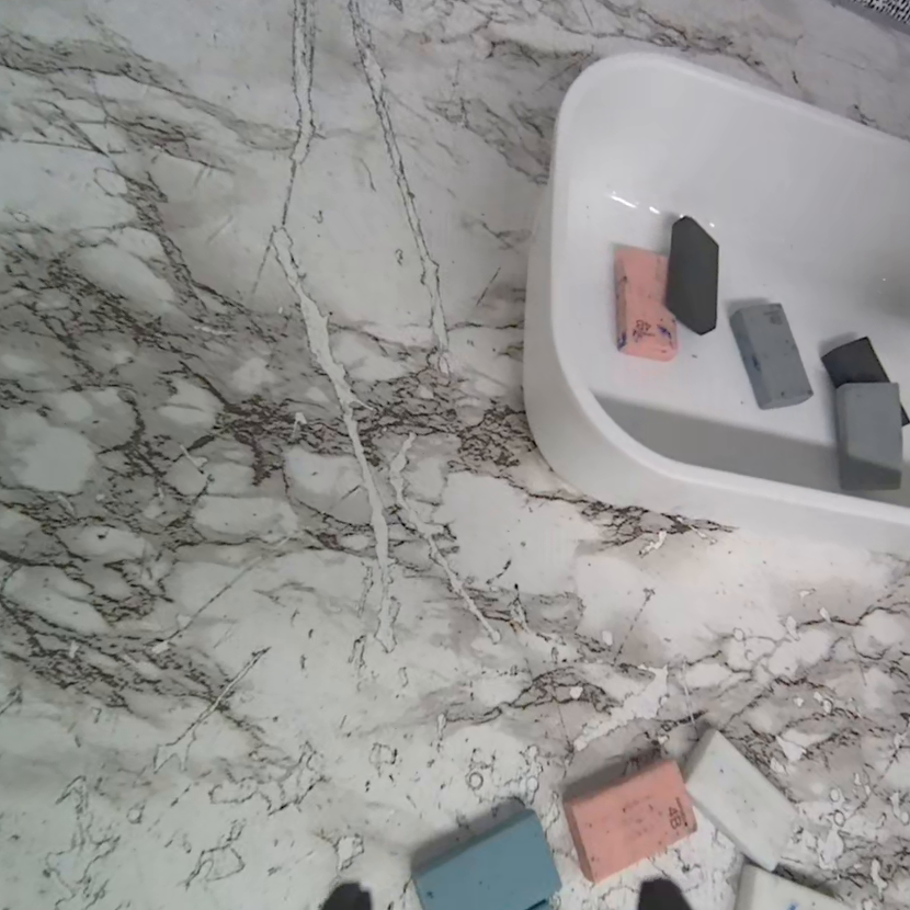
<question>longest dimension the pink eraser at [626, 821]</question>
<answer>Approximately 4.4 cm</answer>
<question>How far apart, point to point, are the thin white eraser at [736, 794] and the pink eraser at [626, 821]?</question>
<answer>Approximately 4.5 cm</answer>
